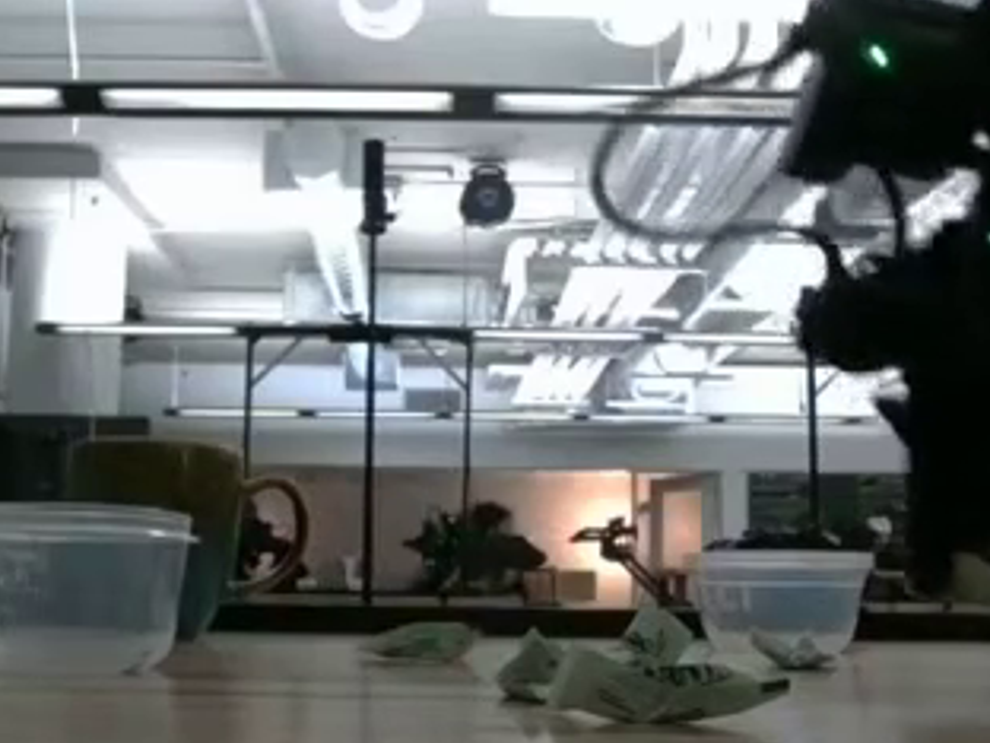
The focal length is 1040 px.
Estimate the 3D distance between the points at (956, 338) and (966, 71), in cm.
11.5
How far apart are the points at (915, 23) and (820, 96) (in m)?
0.045
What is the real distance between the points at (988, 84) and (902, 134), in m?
0.036
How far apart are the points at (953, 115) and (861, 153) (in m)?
0.034
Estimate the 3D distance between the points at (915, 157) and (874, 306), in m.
0.087
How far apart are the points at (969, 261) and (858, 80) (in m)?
0.081
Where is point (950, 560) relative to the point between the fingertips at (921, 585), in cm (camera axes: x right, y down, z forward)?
0.5, -1.1, -1.3
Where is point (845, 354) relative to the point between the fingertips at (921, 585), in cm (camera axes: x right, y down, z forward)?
-5.5, -8.6, -6.0
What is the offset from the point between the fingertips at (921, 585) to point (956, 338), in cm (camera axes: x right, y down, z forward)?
-2.7, -8.8, -7.9
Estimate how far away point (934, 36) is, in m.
0.386
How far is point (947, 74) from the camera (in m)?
0.382
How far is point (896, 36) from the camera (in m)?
0.387
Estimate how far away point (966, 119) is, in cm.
38.3
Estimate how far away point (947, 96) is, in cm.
38.2
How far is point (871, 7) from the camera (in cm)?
40.7
